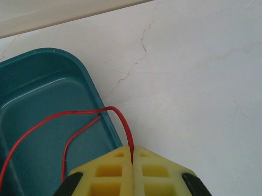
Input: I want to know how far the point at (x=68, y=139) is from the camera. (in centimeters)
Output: 21.9 cm
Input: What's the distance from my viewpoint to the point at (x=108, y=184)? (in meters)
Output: 0.059 m
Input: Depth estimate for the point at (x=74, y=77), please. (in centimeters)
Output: 22.7 cm
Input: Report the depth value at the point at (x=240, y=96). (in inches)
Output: 9.5 in
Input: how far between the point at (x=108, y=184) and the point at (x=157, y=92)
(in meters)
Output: 0.189 m
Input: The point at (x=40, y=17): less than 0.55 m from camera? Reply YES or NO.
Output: YES
